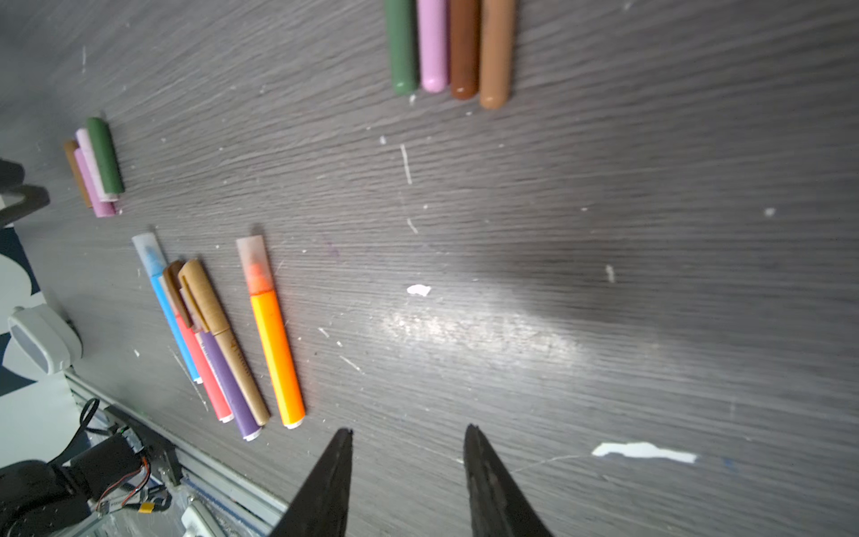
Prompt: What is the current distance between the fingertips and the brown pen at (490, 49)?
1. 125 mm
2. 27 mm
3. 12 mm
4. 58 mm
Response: 1

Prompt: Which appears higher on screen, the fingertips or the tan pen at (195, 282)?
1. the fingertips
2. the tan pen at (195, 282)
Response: 2

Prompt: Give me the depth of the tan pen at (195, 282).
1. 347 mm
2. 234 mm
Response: 2

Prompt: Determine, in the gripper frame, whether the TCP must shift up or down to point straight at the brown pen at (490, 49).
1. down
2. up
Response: 2

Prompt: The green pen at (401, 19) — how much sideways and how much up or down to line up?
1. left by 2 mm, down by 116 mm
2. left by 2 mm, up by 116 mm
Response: 2

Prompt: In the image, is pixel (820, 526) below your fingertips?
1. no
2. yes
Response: 2

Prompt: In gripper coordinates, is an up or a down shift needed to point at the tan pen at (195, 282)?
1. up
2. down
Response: 2

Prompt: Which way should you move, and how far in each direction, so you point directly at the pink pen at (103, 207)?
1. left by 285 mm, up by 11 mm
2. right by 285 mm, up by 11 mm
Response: 1

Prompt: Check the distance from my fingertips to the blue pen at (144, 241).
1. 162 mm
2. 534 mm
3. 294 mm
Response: 3

